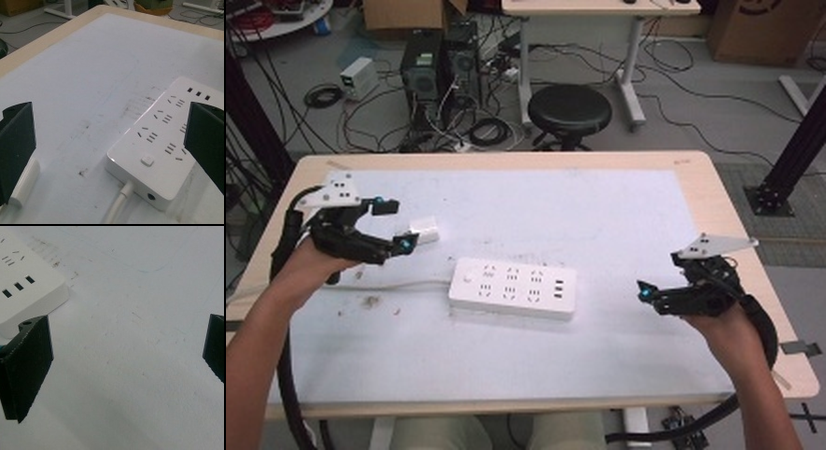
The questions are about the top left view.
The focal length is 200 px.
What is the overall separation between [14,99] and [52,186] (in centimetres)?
17.7

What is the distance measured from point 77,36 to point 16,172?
0.499m

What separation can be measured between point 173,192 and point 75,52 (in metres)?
0.362

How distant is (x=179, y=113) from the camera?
0.975 ft

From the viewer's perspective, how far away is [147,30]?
0.577 meters

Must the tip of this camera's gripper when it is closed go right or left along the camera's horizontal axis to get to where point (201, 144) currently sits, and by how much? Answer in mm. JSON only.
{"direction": "right", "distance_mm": 41}

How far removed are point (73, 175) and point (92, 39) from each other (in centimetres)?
37.4

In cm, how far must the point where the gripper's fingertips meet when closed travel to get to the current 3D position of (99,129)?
19.1

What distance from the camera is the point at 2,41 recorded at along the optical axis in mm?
953

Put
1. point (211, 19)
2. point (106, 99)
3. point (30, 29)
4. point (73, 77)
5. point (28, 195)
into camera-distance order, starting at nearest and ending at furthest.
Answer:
1. point (28, 195)
2. point (106, 99)
3. point (73, 77)
4. point (30, 29)
5. point (211, 19)

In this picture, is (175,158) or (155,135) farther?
(155,135)

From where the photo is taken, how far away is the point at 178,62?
18.19 inches

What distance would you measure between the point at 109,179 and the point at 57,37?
1.351 feet

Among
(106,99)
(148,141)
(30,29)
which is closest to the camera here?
(148,141)

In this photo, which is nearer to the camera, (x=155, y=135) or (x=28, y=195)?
(x=28, y=195)

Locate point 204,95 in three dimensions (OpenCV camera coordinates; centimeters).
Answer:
(14.4, -2.6, 33.1)

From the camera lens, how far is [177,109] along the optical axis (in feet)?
0.992

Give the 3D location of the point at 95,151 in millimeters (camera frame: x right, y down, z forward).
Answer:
(-23, 54, 274)

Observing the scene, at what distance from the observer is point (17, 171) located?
3.05 inches

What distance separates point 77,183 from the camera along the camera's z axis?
0.239m

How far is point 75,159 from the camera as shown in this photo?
0.861 ft

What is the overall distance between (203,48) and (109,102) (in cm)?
32.2

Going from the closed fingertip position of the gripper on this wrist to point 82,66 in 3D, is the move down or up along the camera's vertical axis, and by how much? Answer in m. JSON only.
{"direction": "up", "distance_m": 0.101}

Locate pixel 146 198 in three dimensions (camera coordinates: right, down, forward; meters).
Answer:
(0.037, 0.095, 0.227)

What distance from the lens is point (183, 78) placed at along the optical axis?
36.0 centimetres

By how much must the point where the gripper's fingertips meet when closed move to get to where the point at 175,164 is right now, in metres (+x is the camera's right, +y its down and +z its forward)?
(0.072, 0.053, 0.122)

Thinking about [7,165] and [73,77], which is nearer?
[7,165]
